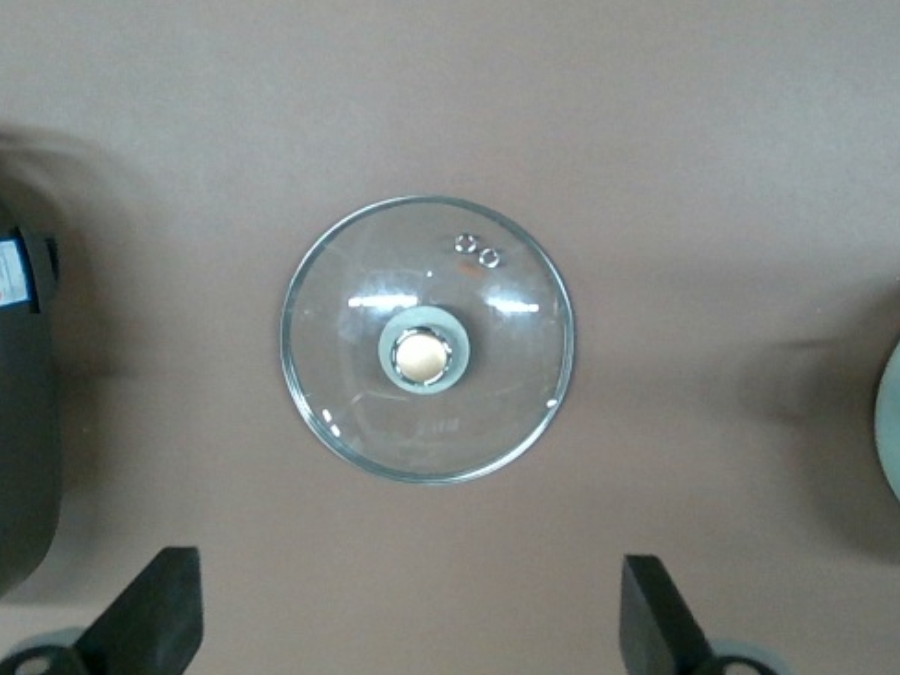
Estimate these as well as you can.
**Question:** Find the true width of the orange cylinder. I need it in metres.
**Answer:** not found

**Question:** Does this frame include the lid?
**Answer:** yes

